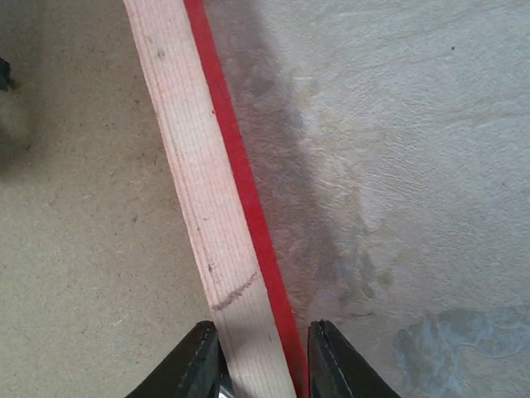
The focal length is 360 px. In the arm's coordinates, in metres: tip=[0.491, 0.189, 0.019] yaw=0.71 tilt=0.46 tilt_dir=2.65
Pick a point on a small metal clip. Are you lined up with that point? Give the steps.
Small metal clip: at (224, 393)
Spot straight below the gripper: (266, 341)
Error right in the image ≈ -0.010 m
Error up in the image ≈ -0.012 m
Image right, in the arm's axes = (cos(yaw), sin(yaw)) = (cos(0.71), sin(0.71)) = (0.758, 0.652)
Image up, in the arm's axes = (-sin(yaw), cos(yaw)) = (-0.652, 0.758)
Move = error right · image right + error up · image up = -0.010 · (0.758, 0.652) + (-0.012) · (-0.652, 0.758) = (0.000, -0.016) m
New position = tip + move = (0.491, 0.189) + (0.000, -0.016) = (0.491, 0.173) m
Length of the move = √(0.000² + (-0.016)²) = 0.016 m
Lined up (within 0.02 m)? 0.016 < 0.02, so yes
